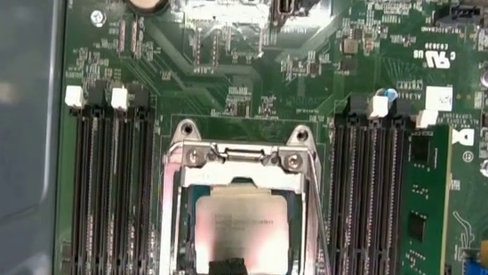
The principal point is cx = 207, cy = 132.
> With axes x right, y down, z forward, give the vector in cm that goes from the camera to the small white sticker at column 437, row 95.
[11.2, -1.8, 17.1]
